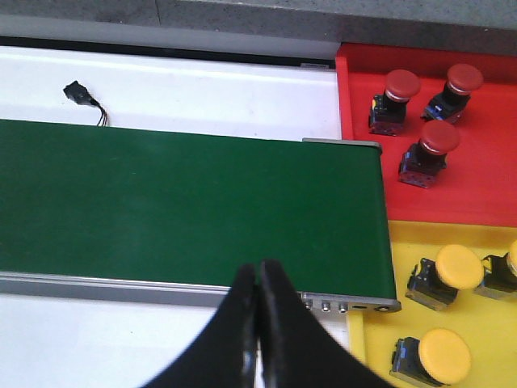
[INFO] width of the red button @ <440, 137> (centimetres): 3.5
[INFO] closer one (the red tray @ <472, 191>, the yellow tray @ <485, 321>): yellow tray
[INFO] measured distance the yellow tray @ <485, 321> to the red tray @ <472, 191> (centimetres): 14.3
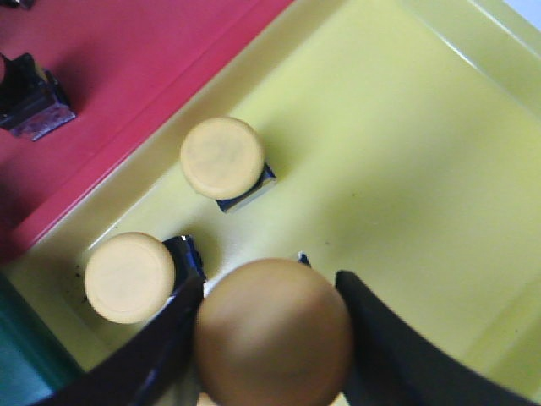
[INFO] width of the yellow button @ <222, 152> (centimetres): 3.9
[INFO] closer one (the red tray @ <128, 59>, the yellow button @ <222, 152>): yellow button
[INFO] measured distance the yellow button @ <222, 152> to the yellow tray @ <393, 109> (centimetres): 12.7
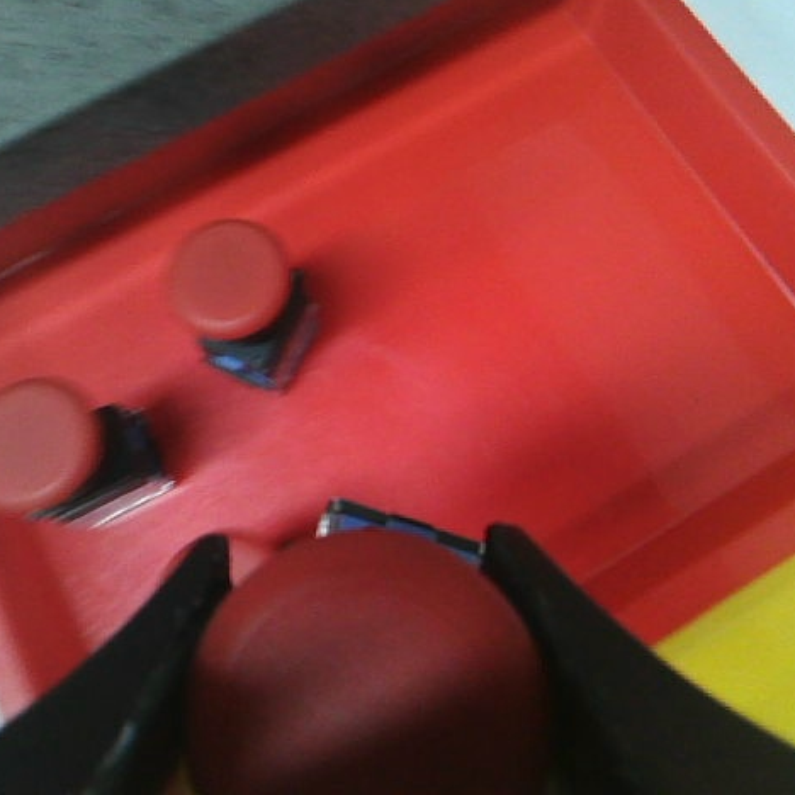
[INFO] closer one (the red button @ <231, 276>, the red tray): red button
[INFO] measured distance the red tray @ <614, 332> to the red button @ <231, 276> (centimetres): 14.9
